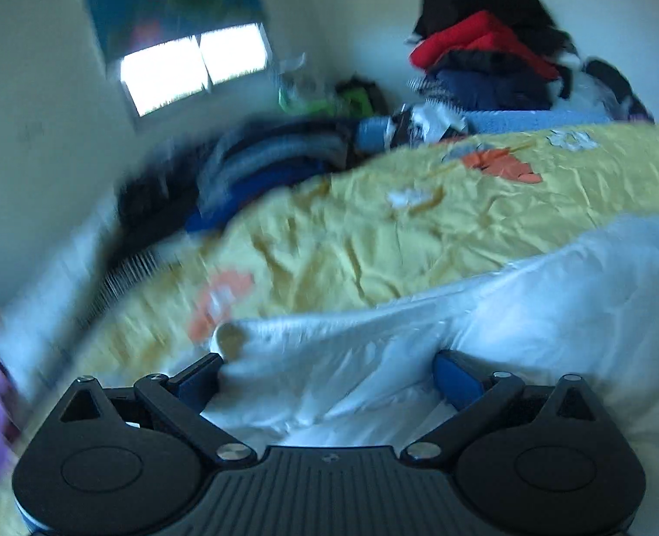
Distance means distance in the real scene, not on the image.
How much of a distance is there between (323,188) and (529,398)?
1.361 feet

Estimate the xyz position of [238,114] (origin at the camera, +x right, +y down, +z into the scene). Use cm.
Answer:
(-58.9, -100.2, 188.1)

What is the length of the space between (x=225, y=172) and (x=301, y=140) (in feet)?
0.450

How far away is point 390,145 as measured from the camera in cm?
64.5

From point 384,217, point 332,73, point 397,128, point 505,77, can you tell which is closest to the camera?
point 384,217

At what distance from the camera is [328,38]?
2.202 m

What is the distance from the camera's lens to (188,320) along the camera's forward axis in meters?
0.317

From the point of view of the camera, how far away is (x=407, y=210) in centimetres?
34.4

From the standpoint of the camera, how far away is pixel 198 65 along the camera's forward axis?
162.4cm

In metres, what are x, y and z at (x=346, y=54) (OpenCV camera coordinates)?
(0.140, -1.727, 2.210)

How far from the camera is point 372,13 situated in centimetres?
181.6

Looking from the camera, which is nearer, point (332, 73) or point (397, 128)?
point (397, 128)

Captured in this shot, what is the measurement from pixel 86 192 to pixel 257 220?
61.35 inches

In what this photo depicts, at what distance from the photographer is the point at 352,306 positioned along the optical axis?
9.88 inches

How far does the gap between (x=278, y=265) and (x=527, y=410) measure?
0.865 feet

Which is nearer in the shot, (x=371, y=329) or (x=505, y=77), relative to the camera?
(x=371, y=329)

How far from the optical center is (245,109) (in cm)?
190.3

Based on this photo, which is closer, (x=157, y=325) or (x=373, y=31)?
(x=157, y=325)

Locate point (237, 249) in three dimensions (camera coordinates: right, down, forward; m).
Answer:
(-0.102, -0.021, 0.351)

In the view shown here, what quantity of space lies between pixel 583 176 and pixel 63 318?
817 mm

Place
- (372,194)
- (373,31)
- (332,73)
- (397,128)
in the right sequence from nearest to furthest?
(372,194) → (397,128) → (373,31) → (332,73)

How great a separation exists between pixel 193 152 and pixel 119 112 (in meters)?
1.258

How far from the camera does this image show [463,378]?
0.341 feet
